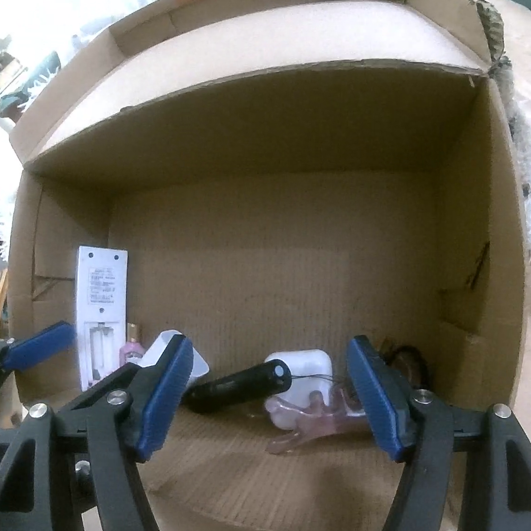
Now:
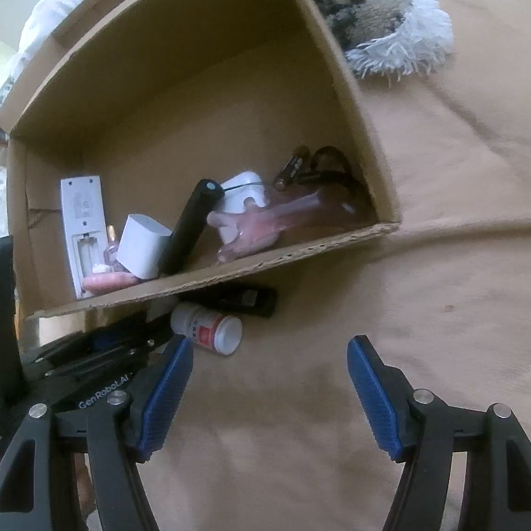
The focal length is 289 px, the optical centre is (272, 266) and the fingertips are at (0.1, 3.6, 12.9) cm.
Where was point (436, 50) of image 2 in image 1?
out of view
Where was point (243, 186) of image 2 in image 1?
[314, 376]
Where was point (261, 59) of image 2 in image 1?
[373, 194]
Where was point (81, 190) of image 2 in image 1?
[103, 266]
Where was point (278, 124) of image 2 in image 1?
[370, 298]
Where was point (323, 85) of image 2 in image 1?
[436, 265]
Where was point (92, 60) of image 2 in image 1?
[157, 118]
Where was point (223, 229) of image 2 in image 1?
[279, 417]
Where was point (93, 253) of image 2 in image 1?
[106, 344]
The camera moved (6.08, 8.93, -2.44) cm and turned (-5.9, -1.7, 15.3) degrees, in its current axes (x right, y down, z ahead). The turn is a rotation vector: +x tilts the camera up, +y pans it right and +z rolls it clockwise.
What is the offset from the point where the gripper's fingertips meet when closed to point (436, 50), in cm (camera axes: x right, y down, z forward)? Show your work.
In image 1: out of view, so can't triangulate
Estimated depth ≈ 15.5 cm
Right of the camera ≈ 13.3 cm
Down from the camera ≈ -17.6 cm
Offset = (right, down, depth) − fingertips = (13.3, -17.6, 15.5) − (0.1, 3.6, 12.9) = (13.2, -21.2, 2.6) cm
Would closing now pinch that exact spot? no
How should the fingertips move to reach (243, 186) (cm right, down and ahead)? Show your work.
In image 1: (314, 376)
Lens distortion: small
Without the rotation = (314, 376) rotated by (5.9, 1.7, -15.3) degrees = (344, 328)
Disparity in y = 328 − 186 = 142 px
Pixels from centre = 328 − 266 = 62 px
Depth = (focal length × move down − pixels from centre × move ahead) ÷ disparity = (289 × 8.93 − 62 × (-2.44)) ÷ 142 = (2580.77 − (-151.28)) ÷ 142 = 2732.05 ÷ 142 = 19.2 cm
Right of the camera ≈ -2.0 cm
Down from the camera ≈ -5.5 cm
Offset = (right, down, depth) − fingertips = (-2.0, -5.5, 19.2) − (0.1, 3.6, 12.9) = (-2.1, -9.1, 6.3) cm
Would closing now pinch that exact spot? no
